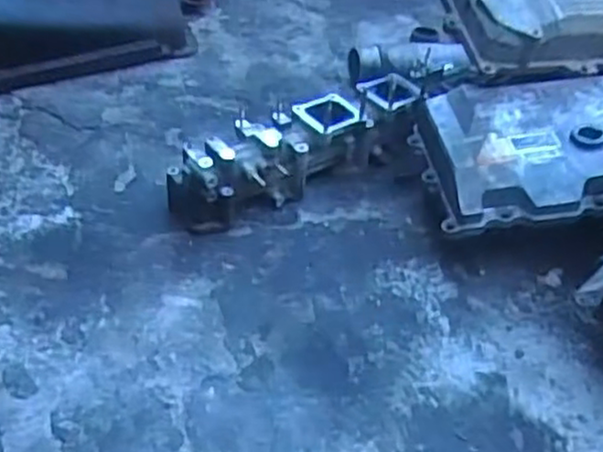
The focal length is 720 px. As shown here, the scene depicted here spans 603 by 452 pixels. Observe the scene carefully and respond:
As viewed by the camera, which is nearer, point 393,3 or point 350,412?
point 350,412

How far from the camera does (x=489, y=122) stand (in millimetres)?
1151

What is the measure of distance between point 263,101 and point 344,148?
0.299 meters

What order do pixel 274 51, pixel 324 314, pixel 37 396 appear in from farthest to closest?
pixel 274 51 → pixel 324 314 → pixel 37 396

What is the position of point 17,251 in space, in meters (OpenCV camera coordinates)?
(-0.468, 0.041, 1.189)

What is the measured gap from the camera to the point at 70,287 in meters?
1.140

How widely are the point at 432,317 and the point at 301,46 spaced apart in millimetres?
828

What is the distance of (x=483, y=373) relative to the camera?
1059 millimetres

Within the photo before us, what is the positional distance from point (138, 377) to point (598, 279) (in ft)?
2.137

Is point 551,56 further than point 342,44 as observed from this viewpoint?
No

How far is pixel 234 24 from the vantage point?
180.1 cm

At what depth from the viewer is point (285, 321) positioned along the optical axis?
110.4 cm

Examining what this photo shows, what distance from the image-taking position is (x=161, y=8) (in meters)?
1.672

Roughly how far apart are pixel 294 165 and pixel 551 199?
1.407ft

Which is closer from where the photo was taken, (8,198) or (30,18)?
(8,198)

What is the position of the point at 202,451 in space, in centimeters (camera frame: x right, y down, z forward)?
(-12.9, 29.5, 94.3)

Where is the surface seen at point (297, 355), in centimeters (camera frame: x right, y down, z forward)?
(-0.5, 19.0, 105.6)

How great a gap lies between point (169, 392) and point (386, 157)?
2.104 feet

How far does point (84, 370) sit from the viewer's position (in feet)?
3.344

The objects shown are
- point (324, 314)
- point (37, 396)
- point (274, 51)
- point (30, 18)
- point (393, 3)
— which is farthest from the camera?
point (393, 3)

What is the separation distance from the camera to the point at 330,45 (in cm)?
170.2

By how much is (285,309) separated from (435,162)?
339mm

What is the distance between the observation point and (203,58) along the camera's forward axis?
5.436ft
